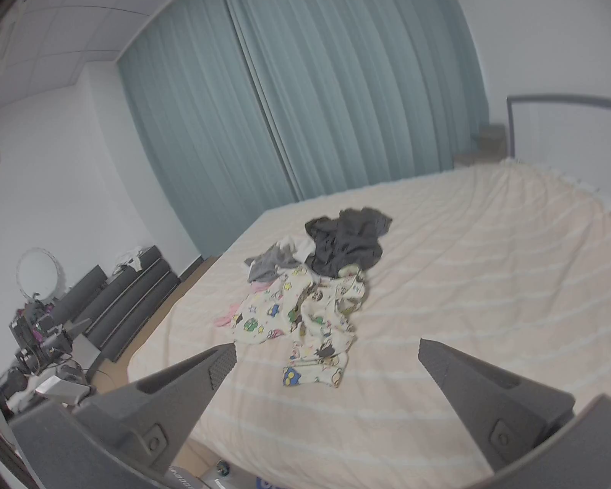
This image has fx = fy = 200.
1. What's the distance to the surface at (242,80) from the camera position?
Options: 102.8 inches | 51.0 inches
51.0 inches
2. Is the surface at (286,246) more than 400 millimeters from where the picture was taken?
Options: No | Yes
Yes
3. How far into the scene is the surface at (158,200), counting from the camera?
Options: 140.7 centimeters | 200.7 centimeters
200.7 centimeters
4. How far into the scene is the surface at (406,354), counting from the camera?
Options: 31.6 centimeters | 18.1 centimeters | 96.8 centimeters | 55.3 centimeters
31.6 centimeters
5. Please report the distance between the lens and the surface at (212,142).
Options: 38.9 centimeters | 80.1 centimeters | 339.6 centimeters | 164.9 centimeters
164.9 centimeters
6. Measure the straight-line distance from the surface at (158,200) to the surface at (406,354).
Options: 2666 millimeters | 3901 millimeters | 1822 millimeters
2666 millimeters
